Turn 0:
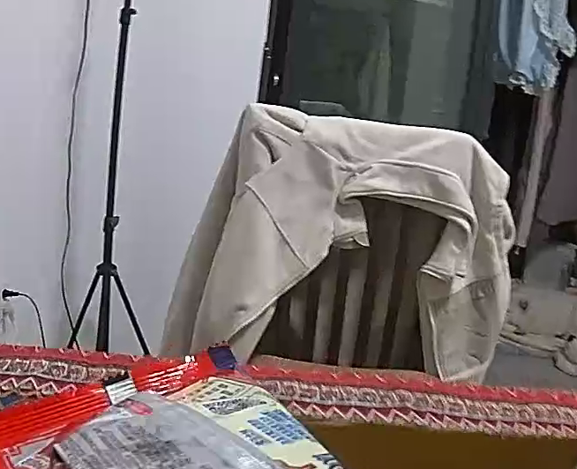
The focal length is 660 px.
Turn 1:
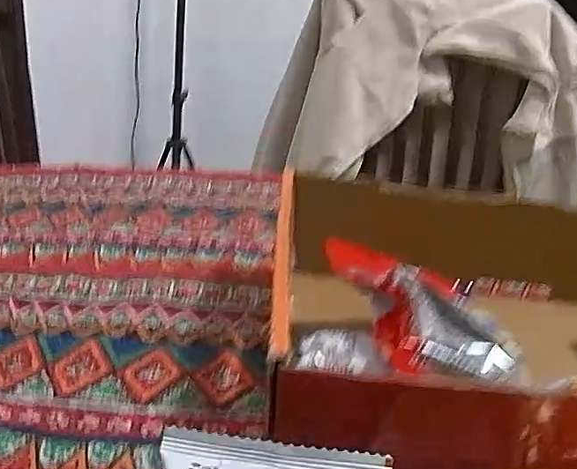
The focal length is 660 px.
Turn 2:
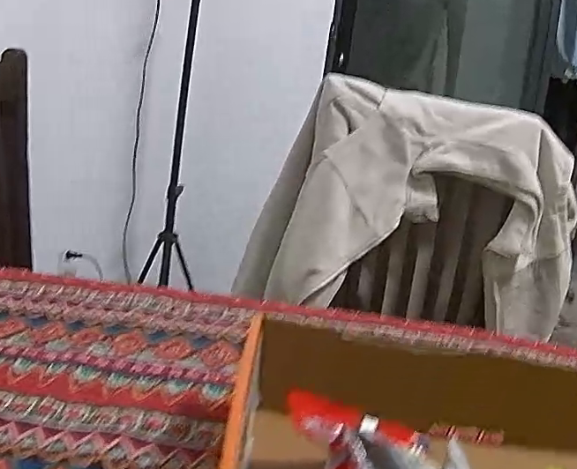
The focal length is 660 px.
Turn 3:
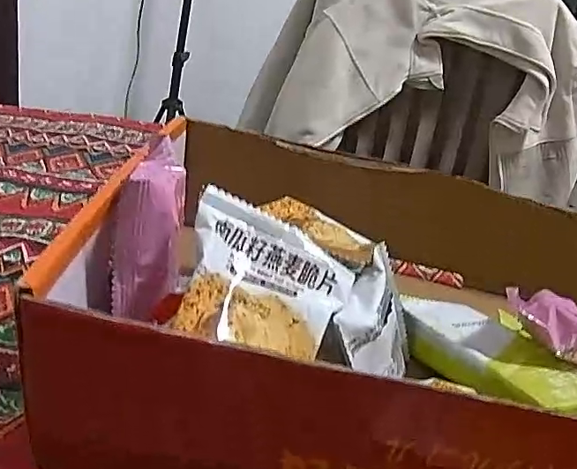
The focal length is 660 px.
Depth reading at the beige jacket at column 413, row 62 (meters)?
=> About 1.08 metres
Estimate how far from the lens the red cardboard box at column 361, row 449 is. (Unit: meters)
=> About 0.19 metres
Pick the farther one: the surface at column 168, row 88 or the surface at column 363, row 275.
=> The surface at column 168, row 88
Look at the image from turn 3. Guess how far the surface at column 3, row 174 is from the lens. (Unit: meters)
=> About 0.44 metres
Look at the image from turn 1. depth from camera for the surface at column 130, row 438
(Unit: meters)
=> About 0.27 metres
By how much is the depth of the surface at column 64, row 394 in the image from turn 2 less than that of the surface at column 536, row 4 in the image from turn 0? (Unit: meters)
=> 1.92 metres
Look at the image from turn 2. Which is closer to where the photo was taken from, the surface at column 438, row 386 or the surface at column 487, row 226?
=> The surface at column 438, row 386
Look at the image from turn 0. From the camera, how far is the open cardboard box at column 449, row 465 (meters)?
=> About 0.41 metres
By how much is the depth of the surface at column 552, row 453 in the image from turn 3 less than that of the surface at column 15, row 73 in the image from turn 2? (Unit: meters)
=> 0.84 metres
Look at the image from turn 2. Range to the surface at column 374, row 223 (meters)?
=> About 1.14 metres
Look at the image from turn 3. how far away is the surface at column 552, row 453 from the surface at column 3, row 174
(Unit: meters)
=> About 0.40 metres
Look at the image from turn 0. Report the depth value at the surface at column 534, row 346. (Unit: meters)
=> About 2.88 metres
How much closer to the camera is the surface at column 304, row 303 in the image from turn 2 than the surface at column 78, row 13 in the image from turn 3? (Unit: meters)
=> 0.20 metres
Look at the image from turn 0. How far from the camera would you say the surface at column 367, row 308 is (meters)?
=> About 1.19 metres
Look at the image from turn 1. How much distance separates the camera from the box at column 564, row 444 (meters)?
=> About 0.21 metres
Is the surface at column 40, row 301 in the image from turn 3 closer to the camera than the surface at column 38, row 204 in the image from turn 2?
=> Yes
